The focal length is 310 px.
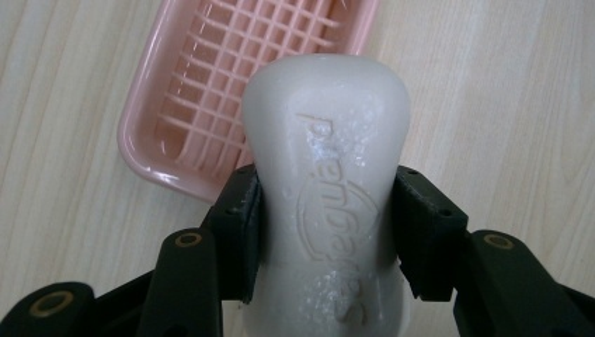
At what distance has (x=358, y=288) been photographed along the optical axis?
69 millimetres

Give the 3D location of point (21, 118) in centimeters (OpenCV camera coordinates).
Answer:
(-14.0, -2.5, 15.4)

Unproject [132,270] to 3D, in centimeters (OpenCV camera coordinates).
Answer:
(-8.6, 5.3, 15.8)

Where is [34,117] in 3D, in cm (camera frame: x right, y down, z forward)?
(-13.4, -2.6, 15.4)

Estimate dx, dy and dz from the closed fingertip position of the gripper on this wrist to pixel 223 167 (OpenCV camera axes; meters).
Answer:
(-0.045, -0.008, 0.034)

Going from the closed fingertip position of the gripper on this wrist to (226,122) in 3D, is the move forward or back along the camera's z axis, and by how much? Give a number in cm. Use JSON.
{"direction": "forward", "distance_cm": 3.5}

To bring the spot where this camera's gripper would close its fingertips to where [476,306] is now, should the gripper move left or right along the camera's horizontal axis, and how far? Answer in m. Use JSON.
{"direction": "right", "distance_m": 0.026}

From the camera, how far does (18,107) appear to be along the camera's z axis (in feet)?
0.503

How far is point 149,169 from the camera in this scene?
125 millimetres

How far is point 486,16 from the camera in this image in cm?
15.9

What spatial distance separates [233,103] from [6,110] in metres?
0.116

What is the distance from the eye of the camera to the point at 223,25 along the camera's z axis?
0.490 feet

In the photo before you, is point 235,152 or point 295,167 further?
point 235,152

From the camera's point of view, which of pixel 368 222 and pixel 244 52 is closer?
pixel 368 222

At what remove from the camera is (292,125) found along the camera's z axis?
0.233 feet

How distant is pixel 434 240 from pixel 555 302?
22mm

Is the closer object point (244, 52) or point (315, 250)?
point (315, 250)

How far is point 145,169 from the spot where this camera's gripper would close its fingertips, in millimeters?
73

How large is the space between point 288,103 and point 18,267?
0.178m

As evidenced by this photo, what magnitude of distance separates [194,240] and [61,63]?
0.148 metres

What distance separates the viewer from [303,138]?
2.80 inches

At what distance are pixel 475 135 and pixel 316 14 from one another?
4.10 inches

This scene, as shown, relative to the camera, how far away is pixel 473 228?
0.163m

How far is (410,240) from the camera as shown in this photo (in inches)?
2.93

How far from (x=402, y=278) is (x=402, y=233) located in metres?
0.012
